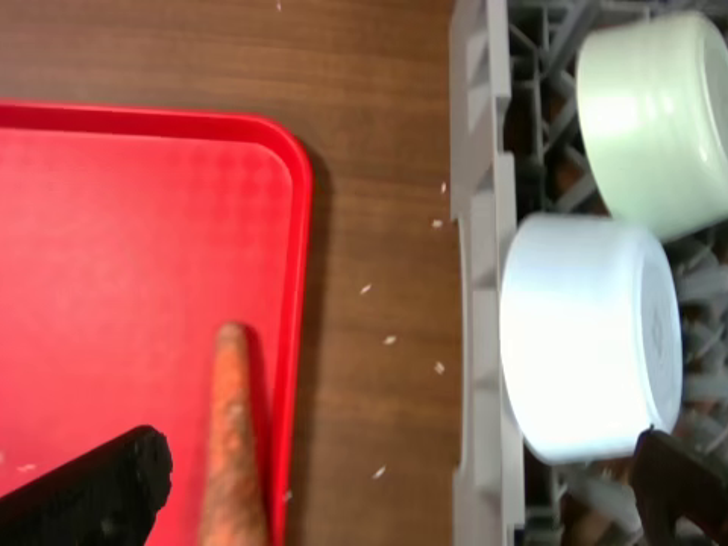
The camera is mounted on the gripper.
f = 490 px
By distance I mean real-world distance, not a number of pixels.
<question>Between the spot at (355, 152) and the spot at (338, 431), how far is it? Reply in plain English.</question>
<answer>roughly 181 mm</answer>
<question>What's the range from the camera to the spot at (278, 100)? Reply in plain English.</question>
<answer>The depth is 343 mm.</answer>
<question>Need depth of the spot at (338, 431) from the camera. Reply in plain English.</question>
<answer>Roughly 301 mm.</answer>
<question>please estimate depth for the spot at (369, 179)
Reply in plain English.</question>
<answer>Maybe 330 mm.</answer>
